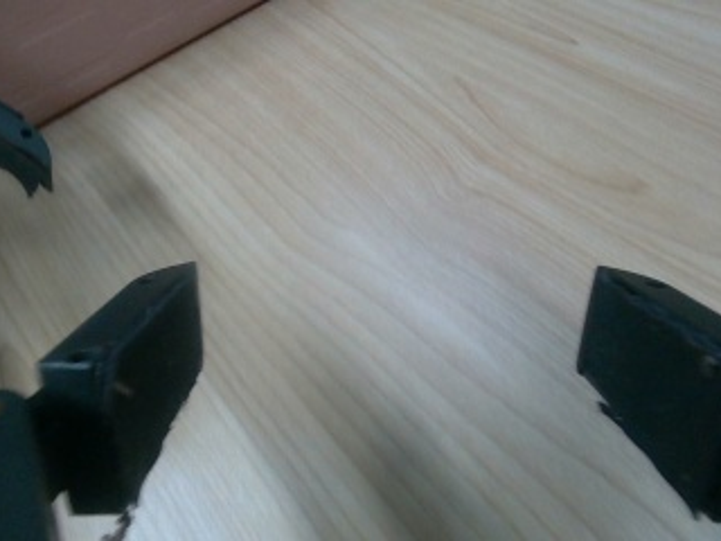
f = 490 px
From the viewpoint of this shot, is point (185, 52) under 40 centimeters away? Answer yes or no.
yes
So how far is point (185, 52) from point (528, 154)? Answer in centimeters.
roughly 19.5 centimeters
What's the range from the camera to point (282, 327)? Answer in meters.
roughly 0.174 meters
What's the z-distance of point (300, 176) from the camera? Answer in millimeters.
roughly 212 millimeters
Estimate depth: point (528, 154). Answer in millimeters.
roughly 206 millimeters
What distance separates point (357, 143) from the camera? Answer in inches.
roughly 8.6 inches
